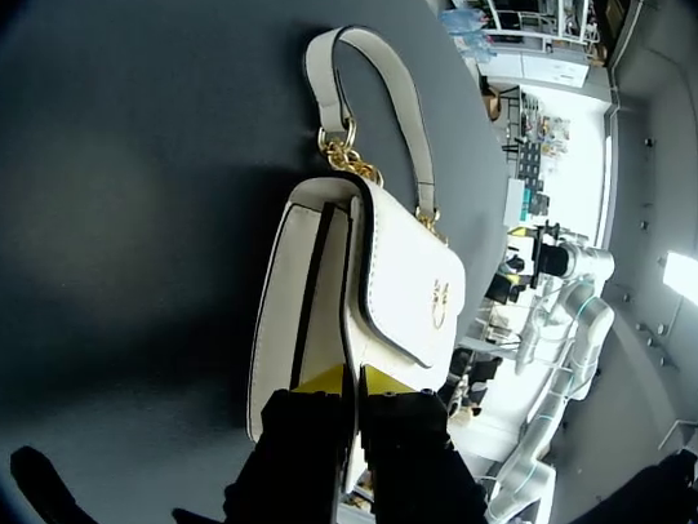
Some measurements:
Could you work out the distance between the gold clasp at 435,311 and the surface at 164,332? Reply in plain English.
distance from the gold clasp at 435,311 to the surface at 164,332 is roughly 14.3 centimeters

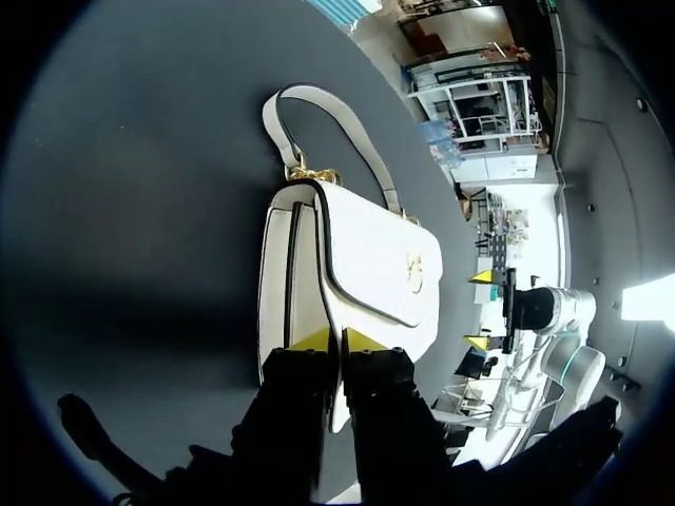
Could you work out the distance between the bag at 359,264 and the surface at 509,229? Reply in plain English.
distance from the bag at 359,264 to the surface at 509,229 is roughly 545.7 centimeters

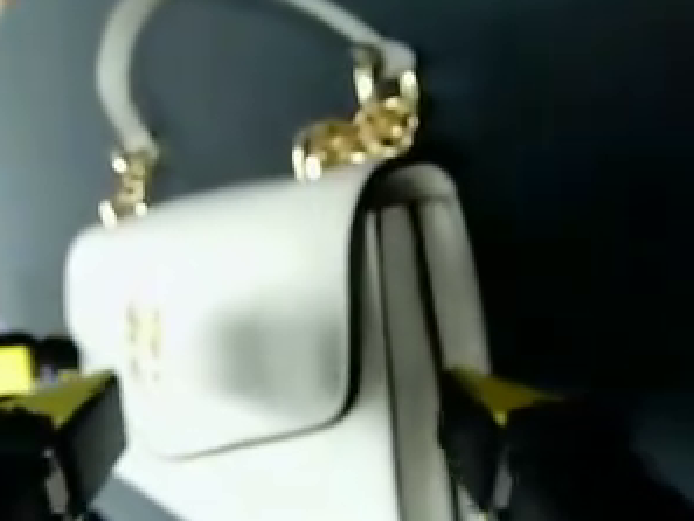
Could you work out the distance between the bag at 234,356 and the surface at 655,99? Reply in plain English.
distance from the bag at 234,356 to the surface at 655,99 is roughly 12.4 centimeters

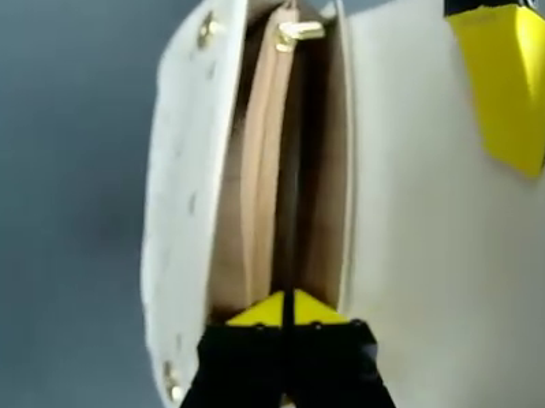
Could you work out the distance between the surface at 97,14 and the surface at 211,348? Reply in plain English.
distance from the surface at 97,14 to the surface at 211,348 is roughly 24.1 centimeters

